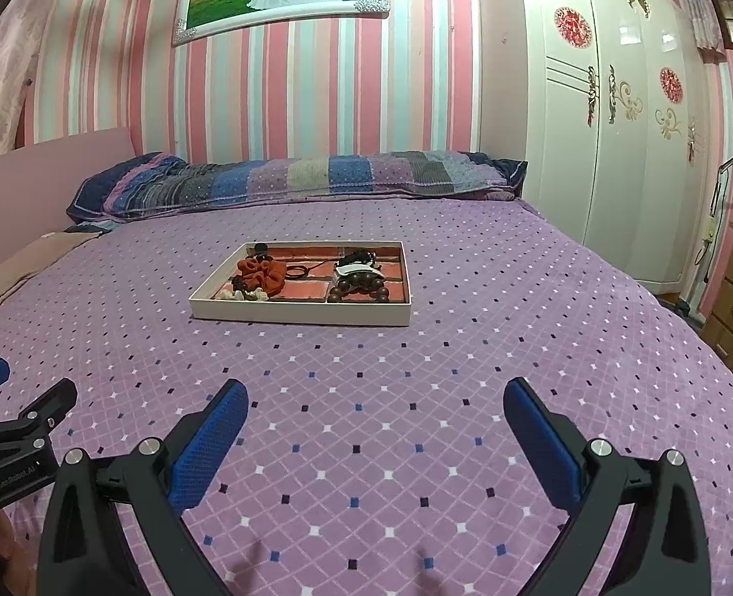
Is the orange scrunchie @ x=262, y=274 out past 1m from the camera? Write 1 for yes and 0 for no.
0
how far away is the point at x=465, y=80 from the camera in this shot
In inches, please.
55.4in.
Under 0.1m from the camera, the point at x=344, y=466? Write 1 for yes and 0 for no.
0
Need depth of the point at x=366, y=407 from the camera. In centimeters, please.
28.8cm.
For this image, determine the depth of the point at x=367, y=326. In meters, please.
0.419m.
